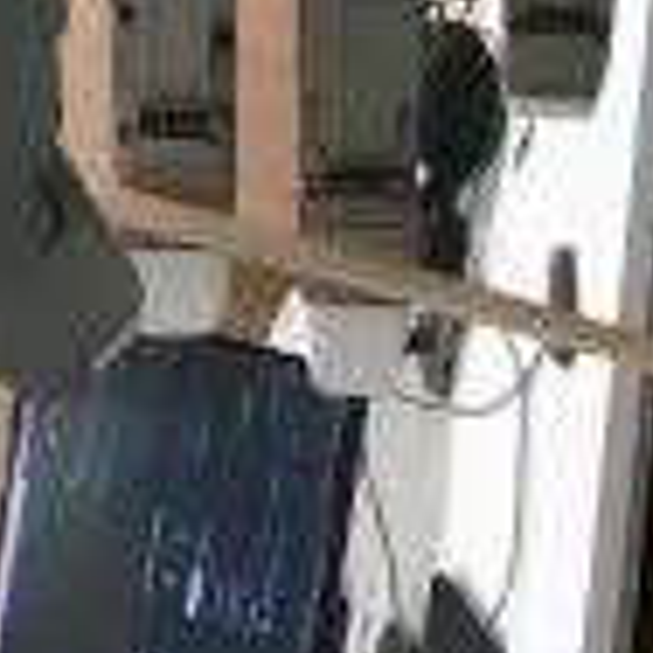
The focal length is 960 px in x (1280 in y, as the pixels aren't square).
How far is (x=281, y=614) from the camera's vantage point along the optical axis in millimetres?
862

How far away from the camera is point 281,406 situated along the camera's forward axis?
871 millimetres

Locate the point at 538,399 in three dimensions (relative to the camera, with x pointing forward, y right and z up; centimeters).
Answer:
(65.7, 14.4, -3.7)

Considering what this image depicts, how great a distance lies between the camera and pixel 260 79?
2.475m

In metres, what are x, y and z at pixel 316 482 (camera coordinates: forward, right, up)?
(0.865, -0.010, -0.105)

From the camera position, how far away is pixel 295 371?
872 millimetres

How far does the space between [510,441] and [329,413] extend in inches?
8.28

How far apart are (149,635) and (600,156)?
514 mm

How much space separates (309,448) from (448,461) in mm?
125

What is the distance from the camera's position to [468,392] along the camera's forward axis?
0.845 m

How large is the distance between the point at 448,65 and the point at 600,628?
0.466 m

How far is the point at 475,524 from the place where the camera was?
0.753 meters

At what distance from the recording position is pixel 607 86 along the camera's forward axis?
0.623 metres

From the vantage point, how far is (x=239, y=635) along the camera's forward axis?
2.835 feet

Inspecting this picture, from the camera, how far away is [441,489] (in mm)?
870

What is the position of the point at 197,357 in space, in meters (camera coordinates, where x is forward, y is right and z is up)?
(0.879, -0.119, -0.021)
